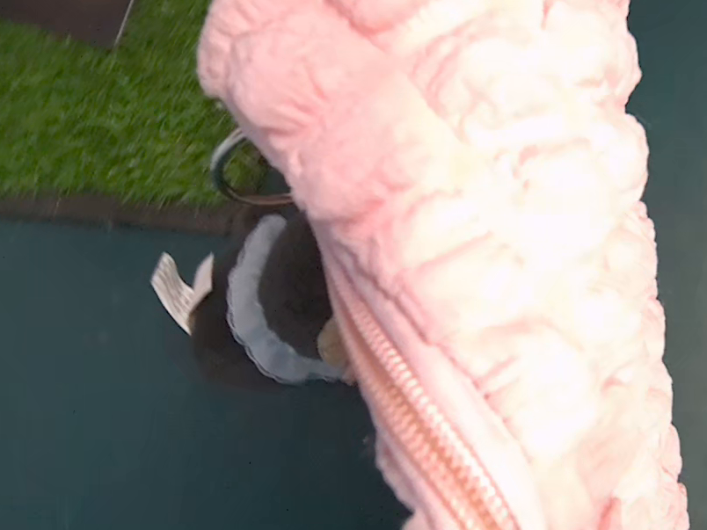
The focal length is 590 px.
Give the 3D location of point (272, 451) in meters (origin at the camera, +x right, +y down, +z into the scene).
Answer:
(-0.039, 0.095, 0.354)

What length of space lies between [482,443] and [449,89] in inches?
1.83

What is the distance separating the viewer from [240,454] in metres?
0.362

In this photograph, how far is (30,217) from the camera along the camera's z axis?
0.440m

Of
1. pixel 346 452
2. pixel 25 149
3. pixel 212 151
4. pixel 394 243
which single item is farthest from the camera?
pixel 25 149

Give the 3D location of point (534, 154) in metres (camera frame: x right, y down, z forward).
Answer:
(0.027, -0.016, 0.086)

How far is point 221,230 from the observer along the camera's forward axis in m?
0.382

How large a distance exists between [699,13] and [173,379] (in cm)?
35.1

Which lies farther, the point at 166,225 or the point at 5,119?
the point at 5,119

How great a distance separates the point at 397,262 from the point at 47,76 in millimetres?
420

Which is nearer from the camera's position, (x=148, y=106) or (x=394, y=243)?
(x=394, y=243)

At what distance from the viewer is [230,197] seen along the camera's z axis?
373mm

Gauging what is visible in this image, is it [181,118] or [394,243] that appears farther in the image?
[181,118]

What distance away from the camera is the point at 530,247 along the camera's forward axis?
83 mm

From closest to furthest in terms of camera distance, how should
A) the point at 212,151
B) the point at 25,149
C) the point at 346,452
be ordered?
1. the point at 346,452
2. the point at 212,151
3. the point at 25,149

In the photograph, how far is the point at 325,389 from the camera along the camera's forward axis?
344mm

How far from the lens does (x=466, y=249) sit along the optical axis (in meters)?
0.079

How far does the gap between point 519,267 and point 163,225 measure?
343 mm

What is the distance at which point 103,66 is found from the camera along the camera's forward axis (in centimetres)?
42.1

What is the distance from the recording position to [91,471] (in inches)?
15.83

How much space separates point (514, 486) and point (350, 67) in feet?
0.193

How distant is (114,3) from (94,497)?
0.277 m

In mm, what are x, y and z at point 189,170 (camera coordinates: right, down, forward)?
(-90, -53, 392)
